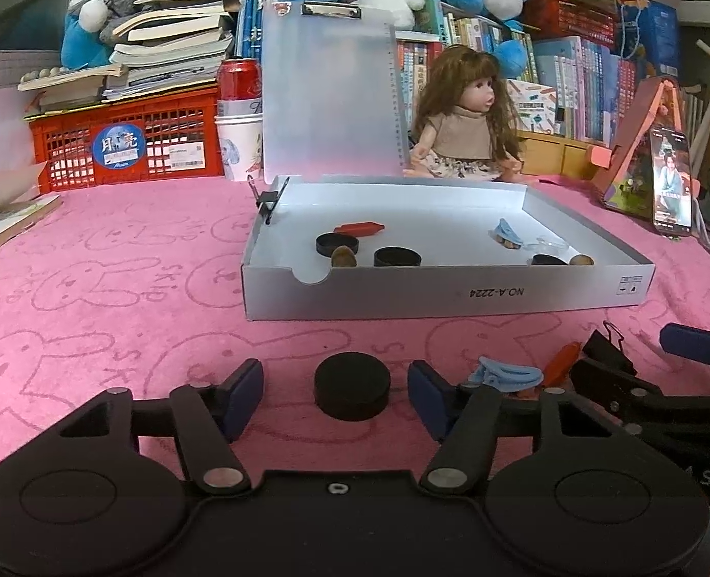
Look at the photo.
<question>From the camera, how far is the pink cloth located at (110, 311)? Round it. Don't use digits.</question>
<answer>Eight inches</answer>
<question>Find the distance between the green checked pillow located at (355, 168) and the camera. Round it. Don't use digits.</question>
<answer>Not in this picture</answer>
